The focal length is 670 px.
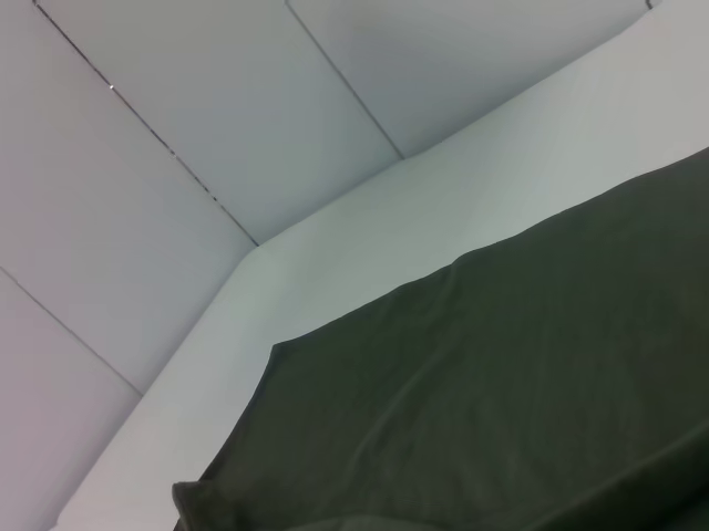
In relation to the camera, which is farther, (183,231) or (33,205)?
(183,231)

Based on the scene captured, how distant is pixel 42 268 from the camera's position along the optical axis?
38.86 inches

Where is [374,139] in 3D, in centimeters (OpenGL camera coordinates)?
(2.2, 19.7, -102.6)

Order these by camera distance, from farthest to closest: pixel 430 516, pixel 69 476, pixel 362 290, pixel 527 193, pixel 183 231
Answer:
pixel 183 231
pixel 69 476
pixel 362 290
pixel 527 193
pixel 430 516

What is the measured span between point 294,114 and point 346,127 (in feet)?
0.291

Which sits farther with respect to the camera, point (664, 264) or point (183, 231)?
point (183, 231)

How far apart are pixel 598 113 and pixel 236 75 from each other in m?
0.587

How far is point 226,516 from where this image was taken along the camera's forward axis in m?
0.564

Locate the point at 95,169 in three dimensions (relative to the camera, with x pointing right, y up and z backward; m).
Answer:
(-0.429, 0.160, -1.096)

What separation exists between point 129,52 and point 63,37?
0.392 ft

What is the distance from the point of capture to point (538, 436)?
390 mm

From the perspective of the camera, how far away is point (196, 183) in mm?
1228

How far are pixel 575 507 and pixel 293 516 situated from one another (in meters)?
0.235

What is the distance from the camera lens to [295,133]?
107.7 cm

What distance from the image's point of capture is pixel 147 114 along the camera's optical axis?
1.172 m

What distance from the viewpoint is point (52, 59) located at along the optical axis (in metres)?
1.095

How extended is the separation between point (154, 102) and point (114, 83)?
0.253 ft

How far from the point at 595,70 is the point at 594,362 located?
0.484 meters

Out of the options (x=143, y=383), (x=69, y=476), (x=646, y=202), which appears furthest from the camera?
(x=143, y=383)

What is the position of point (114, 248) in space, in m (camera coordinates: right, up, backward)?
(-0.393, 0.032, -1.081)

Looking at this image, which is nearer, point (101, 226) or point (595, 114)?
point (595, 114)

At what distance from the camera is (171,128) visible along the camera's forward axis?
3.849 feet

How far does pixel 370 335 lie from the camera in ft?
2.112
